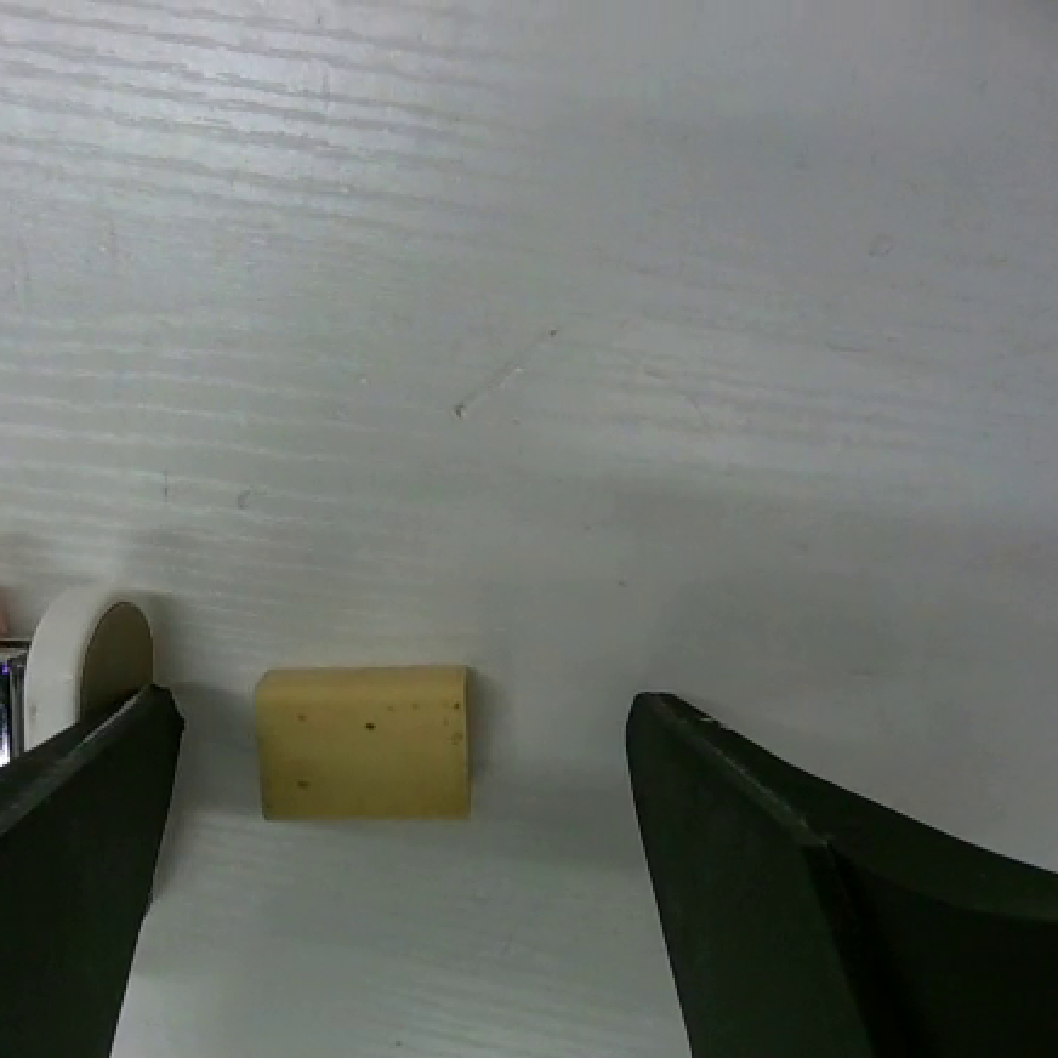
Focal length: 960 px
### Looking at the gripper camera image, is the tan eraser block near <362, 743> wider than 2 in?
no

### Move the tan eraser block near <362, 743>, not the camera: which way, horizontally, gets it centred in the image?
right

